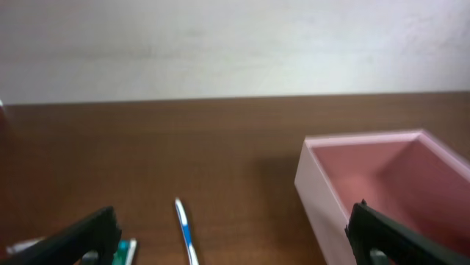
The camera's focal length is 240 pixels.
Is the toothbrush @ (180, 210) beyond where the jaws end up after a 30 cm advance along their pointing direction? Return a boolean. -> false
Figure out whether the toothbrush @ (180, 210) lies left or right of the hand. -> left
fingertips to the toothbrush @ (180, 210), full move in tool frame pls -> 7.9 cm left, 17.9 cm down and 18.9 cm forward
